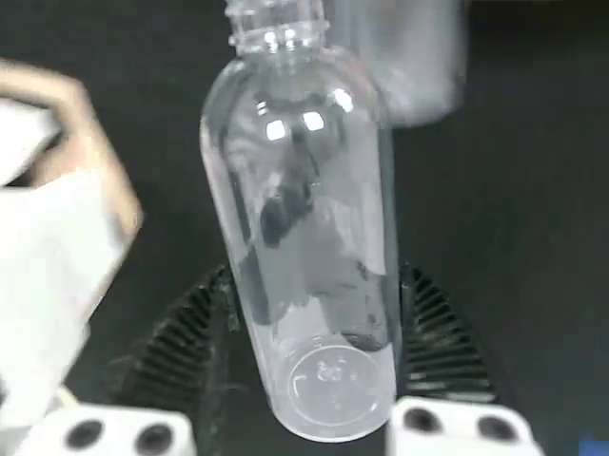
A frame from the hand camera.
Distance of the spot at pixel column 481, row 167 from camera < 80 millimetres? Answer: No
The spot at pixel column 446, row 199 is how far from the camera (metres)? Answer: Maybe 0.203 metres.
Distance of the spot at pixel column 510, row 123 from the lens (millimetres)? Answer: I'd estimate 186 millimetres.
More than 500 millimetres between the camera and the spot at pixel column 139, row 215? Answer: No
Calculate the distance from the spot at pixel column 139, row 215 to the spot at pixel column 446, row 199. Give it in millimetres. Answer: Roughly 147 millimetres.
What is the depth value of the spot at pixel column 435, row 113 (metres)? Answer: 0.184 metres, roughly.
